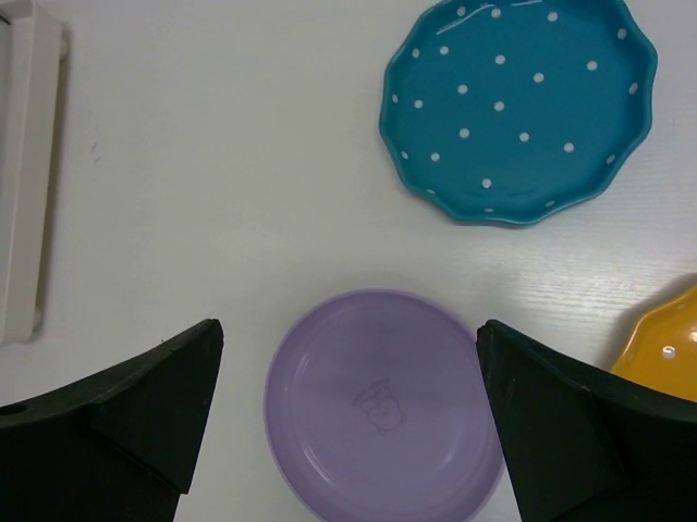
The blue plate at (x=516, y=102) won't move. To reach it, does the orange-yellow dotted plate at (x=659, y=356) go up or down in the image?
up
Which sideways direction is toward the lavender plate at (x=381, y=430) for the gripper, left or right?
right
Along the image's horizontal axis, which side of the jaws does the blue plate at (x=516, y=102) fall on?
right
